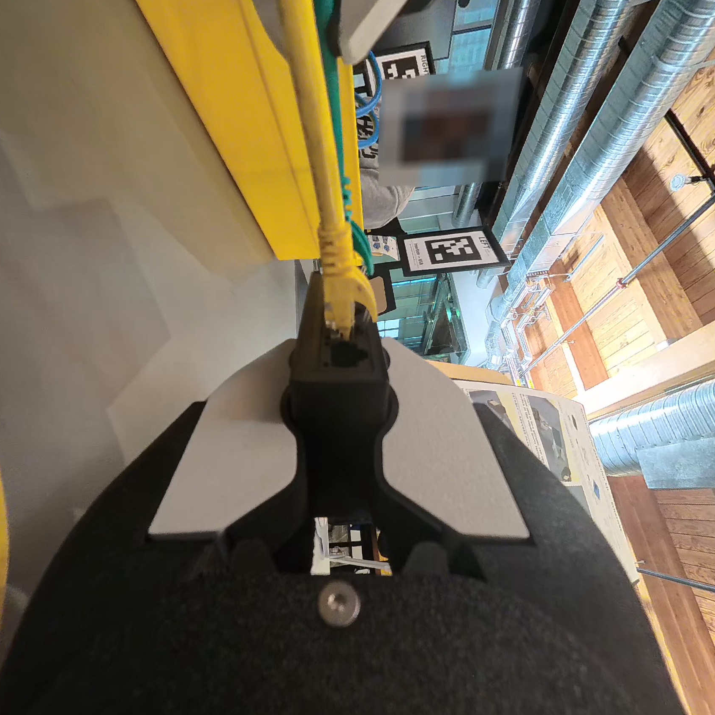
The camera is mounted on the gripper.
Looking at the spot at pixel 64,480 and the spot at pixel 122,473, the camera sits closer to the spot at pixel 122,473.
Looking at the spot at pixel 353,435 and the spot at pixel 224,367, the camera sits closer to the spot at pixel 353,435.
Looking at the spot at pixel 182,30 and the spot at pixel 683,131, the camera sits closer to the spot at pixel 182,30.
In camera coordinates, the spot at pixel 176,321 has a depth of 0.17 meters.
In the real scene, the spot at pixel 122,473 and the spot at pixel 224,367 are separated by 0.16 meters, point to point.
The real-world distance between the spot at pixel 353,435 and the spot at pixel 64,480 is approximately 0.09 meters.
